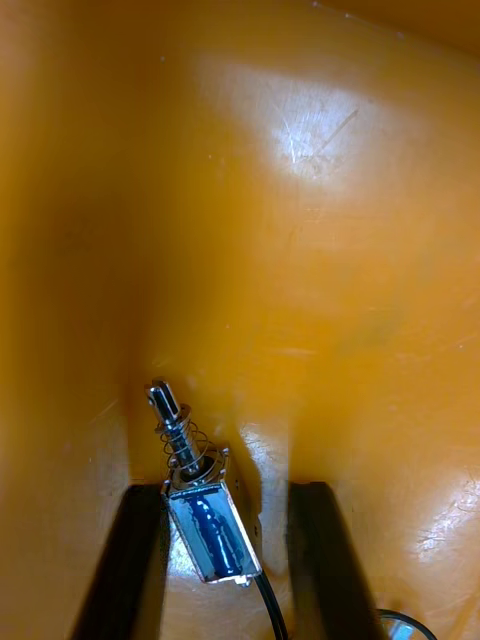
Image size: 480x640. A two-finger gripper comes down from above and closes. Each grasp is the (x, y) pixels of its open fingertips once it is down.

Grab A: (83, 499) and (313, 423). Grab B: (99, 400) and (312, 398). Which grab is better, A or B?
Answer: A

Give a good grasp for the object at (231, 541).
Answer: [[126, 493], [279, 451]]

